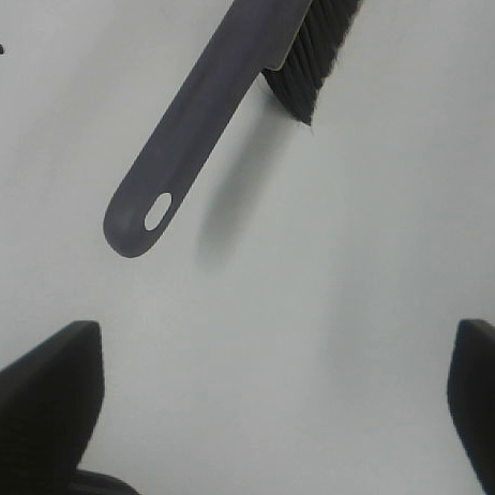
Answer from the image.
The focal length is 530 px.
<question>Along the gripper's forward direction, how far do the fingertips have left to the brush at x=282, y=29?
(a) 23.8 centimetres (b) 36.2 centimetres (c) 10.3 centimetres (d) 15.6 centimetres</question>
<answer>(a) 23.8 centimetres</answer>
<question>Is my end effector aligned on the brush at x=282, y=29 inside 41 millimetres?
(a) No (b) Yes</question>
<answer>(a) No</answer>
